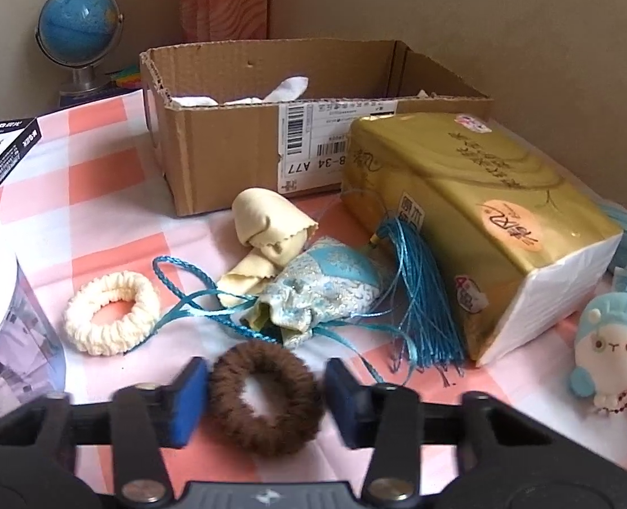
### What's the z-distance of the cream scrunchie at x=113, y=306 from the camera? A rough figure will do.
19 cm

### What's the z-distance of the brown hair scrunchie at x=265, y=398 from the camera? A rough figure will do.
15 cm

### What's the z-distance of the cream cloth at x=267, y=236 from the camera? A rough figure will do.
20 cm

